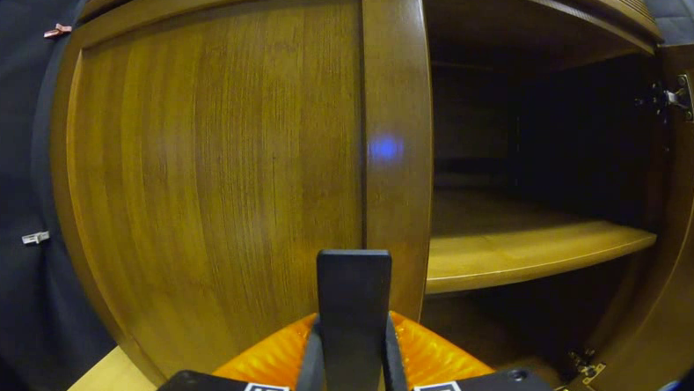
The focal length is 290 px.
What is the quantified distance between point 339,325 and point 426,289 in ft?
0.22

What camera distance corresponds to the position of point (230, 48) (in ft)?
0.41

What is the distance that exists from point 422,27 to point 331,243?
0.14 metres

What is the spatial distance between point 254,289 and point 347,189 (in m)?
0.09

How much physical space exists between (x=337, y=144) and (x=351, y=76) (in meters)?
0.04

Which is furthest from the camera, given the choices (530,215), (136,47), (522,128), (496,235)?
(522,128)

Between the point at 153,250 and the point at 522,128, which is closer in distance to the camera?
the point at 153,250

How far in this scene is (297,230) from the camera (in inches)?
5.75

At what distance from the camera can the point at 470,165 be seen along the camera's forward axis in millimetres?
489

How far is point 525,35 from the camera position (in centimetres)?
21.3

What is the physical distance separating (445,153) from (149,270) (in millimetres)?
482

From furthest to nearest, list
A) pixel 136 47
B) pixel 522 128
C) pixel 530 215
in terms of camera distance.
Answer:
pixel 522 128 > pixel 530 215 > pixel 136 47

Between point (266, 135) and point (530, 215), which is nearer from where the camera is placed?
point (266, 135)

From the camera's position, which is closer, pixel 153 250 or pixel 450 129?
pixel 153 250

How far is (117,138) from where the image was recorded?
0.13 metres

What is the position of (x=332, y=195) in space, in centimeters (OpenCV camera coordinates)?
(-0.7, 0.0, 14.2)

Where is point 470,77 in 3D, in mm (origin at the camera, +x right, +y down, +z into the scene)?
(236, -255, 458)

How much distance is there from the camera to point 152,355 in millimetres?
181

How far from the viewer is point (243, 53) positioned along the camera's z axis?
0.12 meters

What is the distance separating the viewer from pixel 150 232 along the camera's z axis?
149 millimetres

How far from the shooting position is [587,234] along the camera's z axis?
19.2 centimetres

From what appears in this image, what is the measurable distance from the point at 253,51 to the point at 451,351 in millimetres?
187

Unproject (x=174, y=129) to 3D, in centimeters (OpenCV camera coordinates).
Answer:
(-9.9, -4.2, 13.5)
